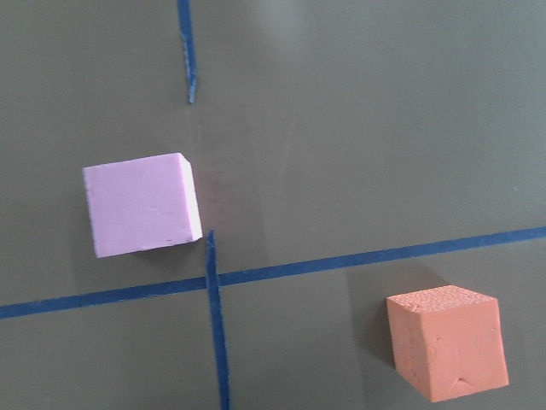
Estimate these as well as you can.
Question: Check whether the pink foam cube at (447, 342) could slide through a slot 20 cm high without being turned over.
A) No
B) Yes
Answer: B

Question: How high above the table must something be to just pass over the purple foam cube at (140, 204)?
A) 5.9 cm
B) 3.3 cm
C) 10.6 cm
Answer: A

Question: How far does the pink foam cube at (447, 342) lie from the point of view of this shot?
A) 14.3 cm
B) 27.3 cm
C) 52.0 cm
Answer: B

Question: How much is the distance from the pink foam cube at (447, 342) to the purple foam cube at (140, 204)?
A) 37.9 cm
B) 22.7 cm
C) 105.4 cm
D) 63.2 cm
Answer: B

